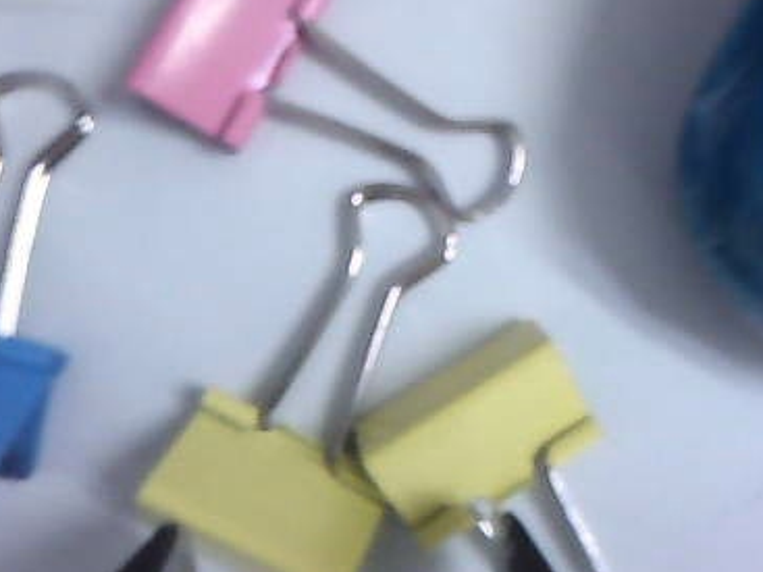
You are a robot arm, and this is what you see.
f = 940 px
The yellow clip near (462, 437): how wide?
0.7 in
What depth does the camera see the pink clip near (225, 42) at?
4.6 in
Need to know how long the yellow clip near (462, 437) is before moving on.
1.0 in
